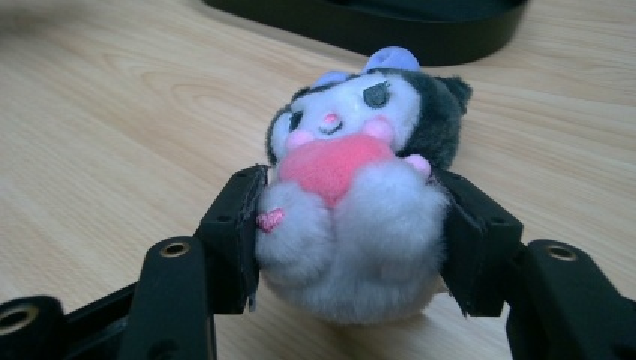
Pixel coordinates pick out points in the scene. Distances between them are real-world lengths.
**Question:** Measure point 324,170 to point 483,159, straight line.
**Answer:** Approximately 119 millimeters

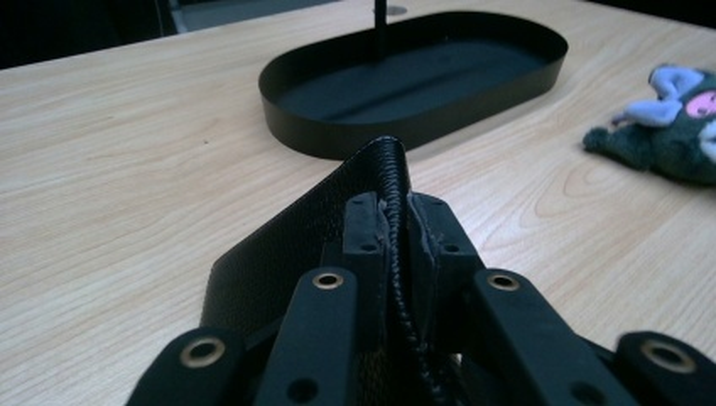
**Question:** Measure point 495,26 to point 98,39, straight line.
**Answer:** Approximately 1468 millimeters

